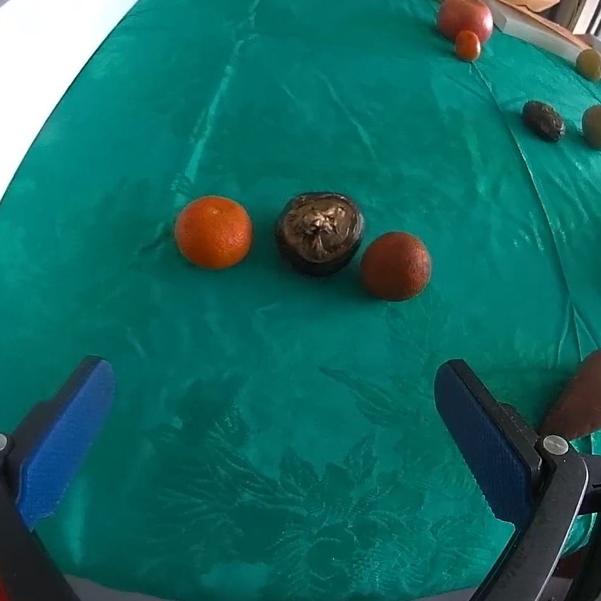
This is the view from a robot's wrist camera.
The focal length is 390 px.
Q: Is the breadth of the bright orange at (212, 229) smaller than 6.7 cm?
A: yes
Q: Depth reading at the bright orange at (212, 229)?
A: 16.4 cm
